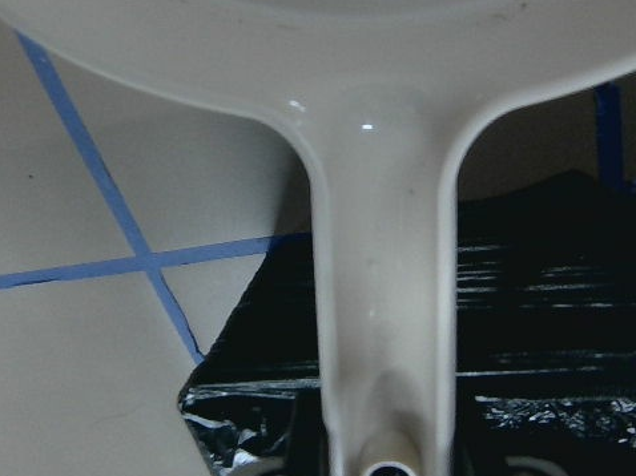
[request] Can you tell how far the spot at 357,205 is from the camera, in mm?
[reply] Around 127 mm
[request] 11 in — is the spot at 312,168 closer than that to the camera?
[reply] Yes
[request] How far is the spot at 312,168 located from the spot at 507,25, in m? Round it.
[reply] Around 0.06 m
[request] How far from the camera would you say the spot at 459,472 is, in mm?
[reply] Around 138 mm
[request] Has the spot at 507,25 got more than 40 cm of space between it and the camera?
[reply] No
